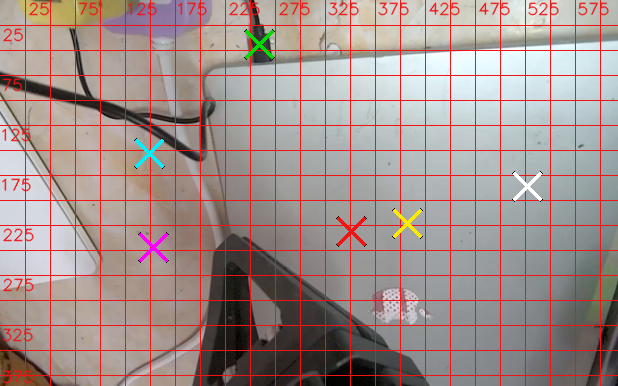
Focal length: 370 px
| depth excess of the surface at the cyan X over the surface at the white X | 3.2 cm |
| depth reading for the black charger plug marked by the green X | 18.3 cm |
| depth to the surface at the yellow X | 22.5 cm |
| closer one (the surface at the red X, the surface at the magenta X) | The surface at the red X |
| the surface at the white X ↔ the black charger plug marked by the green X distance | 15.6 cm |
